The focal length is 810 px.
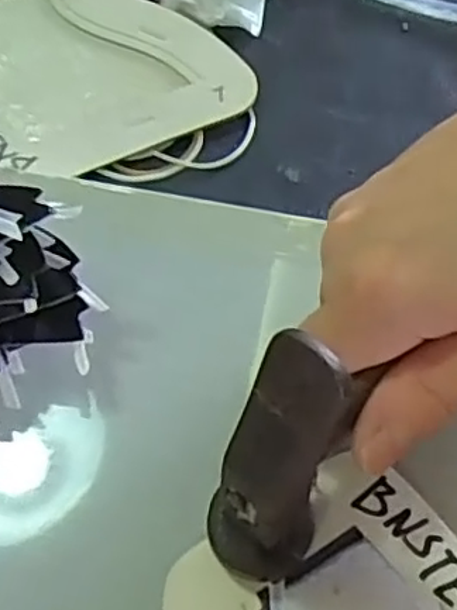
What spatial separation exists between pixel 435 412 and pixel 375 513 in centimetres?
4.8

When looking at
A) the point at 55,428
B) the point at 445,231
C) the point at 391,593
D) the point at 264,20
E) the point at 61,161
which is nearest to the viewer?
the point at 445,231

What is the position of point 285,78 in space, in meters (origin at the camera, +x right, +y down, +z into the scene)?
(0.026, -0.104, 0.363)

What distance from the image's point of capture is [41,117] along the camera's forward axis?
1.140 ft

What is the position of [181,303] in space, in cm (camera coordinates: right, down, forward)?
(-1.6, -0.1, 28.9)

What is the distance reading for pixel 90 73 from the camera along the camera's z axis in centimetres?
35.2

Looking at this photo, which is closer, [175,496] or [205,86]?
[175,496]

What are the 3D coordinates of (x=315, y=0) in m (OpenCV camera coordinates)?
(0.043, -0.152, 0.393)

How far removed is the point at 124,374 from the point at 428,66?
20.5 cm

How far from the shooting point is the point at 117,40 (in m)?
0.35

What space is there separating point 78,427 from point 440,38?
24.6 centimetres

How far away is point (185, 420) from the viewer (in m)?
0.27

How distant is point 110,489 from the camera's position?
25.7 cm

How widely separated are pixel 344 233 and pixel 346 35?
0.20 meters

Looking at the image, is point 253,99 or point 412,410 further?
point 253,99

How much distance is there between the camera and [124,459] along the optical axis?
261 mm

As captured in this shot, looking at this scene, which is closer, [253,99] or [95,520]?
[95,520]

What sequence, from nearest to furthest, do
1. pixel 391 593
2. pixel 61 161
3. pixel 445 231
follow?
pixel 445 231 < pixel 391 593 < pixel 61 161

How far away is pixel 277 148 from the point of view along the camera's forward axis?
1.131 feet

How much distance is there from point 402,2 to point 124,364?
0.751ft

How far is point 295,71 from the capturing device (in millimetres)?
367

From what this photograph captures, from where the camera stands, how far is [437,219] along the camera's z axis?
204mm
